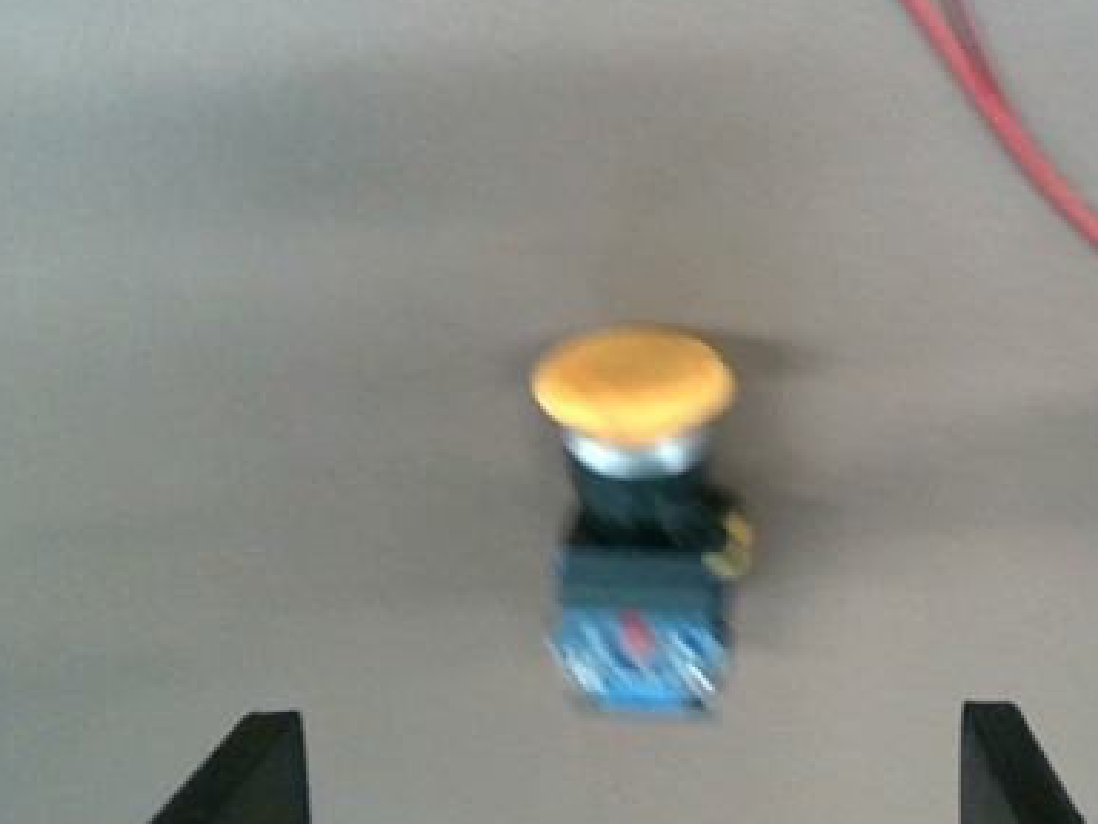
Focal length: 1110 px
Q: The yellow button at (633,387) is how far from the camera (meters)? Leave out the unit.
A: 0.219
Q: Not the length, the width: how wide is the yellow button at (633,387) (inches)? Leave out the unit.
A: 1.6
